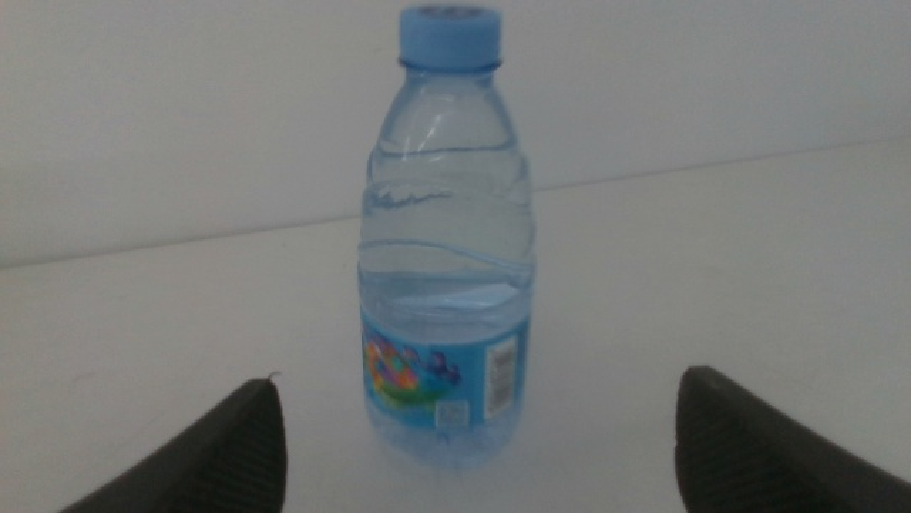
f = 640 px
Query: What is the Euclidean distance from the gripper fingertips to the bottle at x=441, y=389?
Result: 11.0 centimetres
